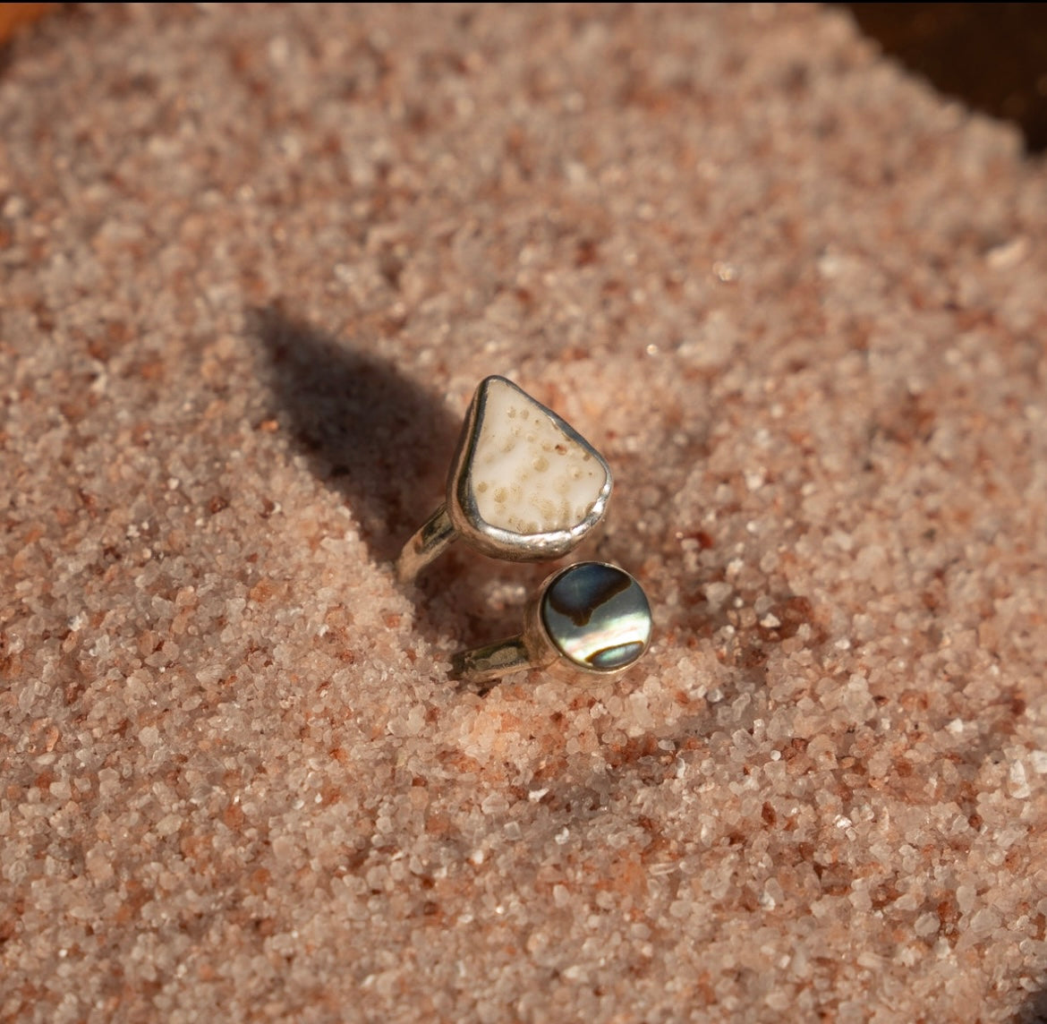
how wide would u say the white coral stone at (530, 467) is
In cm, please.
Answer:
1.0 cm
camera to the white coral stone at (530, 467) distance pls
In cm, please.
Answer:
13.9 cm
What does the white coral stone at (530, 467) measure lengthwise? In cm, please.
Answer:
1.4 cm
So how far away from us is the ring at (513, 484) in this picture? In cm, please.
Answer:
13.8 cm
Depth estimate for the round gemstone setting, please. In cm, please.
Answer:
13.8 cm
